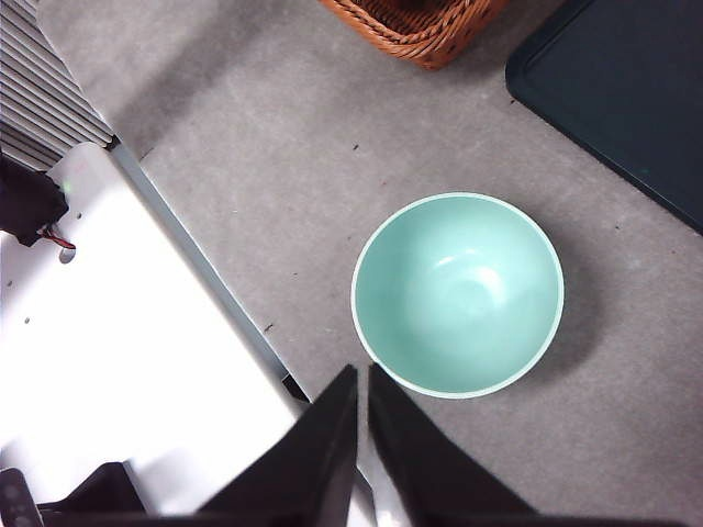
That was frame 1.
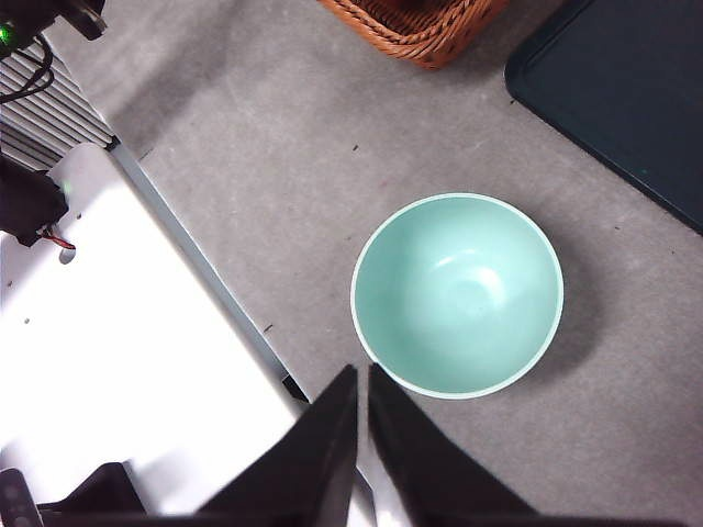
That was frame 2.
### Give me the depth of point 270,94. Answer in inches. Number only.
17.2

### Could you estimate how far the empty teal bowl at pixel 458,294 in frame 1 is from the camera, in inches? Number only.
12.9

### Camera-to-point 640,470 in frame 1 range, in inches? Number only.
10.7

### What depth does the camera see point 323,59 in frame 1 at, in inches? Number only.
16.9

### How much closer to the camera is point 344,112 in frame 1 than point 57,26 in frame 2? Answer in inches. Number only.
6.3

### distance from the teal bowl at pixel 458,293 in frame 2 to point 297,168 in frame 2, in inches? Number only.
6.7

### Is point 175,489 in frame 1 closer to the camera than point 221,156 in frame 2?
yep

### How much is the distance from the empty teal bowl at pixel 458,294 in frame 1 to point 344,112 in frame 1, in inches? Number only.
7.2

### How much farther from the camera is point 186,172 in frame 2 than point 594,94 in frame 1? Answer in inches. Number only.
3.9

